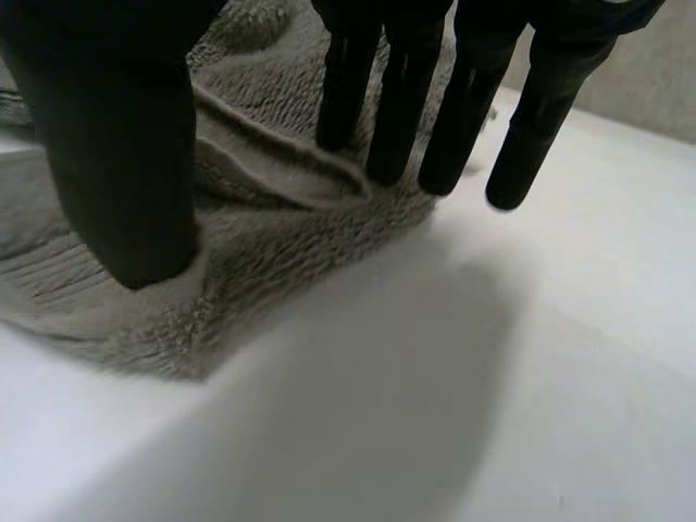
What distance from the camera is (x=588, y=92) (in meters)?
0.587

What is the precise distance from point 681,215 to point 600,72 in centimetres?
40.7

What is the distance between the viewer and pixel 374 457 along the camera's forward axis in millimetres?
136

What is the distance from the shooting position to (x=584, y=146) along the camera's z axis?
0.377 metres

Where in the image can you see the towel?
(273, 224)

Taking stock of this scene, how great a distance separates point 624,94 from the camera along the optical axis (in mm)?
563

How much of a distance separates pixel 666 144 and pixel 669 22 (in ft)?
0.495

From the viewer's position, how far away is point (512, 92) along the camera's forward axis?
597mm

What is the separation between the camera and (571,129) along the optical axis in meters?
0.437

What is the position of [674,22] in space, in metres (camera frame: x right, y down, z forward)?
(0.397, -0.283, 0.511)

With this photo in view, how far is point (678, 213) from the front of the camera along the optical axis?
26.1cm

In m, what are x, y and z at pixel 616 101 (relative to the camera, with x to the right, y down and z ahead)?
(0.366, -0.210, 0.572)

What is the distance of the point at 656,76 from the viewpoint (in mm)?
538
